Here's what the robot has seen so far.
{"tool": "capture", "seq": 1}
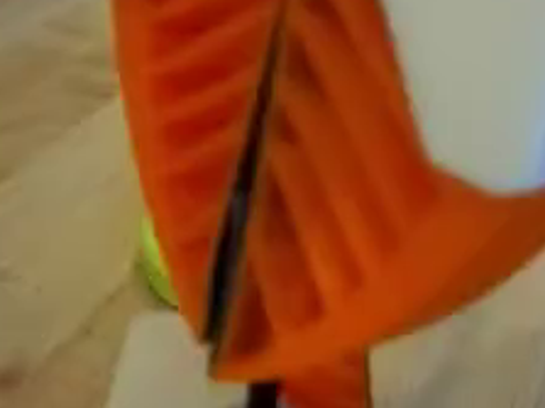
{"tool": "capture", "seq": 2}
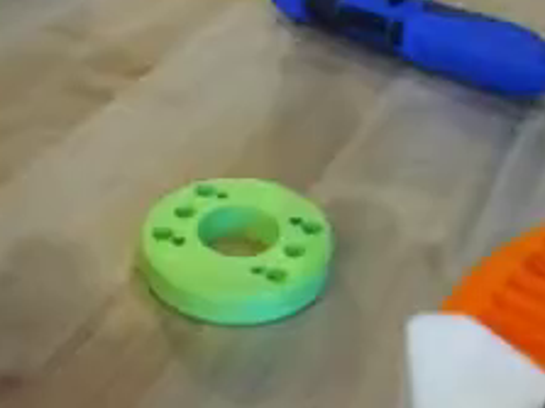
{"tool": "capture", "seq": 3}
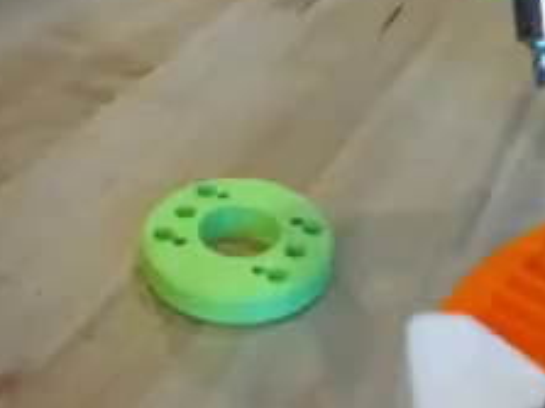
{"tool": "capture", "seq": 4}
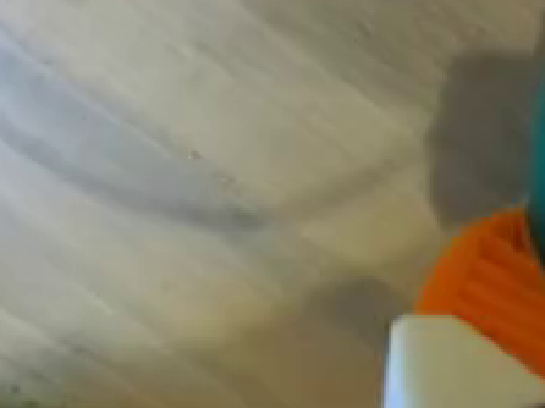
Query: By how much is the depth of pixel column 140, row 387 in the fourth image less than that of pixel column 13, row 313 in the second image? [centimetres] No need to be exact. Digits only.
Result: 9
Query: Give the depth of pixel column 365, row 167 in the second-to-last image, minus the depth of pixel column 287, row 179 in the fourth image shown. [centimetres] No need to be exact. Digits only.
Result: 25
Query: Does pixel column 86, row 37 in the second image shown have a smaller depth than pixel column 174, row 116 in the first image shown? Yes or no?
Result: no
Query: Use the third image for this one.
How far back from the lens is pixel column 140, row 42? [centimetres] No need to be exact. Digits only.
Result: 60
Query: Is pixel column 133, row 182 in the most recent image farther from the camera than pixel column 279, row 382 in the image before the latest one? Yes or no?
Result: no
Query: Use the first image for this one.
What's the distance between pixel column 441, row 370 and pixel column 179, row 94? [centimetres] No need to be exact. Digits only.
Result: 26
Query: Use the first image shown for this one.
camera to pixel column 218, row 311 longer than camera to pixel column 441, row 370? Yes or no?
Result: no
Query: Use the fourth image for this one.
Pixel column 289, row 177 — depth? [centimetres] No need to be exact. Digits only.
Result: 25
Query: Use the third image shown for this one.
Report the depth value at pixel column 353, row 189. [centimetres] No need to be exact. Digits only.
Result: 48
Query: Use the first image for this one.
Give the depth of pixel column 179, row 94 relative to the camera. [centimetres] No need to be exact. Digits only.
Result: 15
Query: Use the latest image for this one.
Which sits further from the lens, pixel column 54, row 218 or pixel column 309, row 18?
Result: pixel column 54, row 218
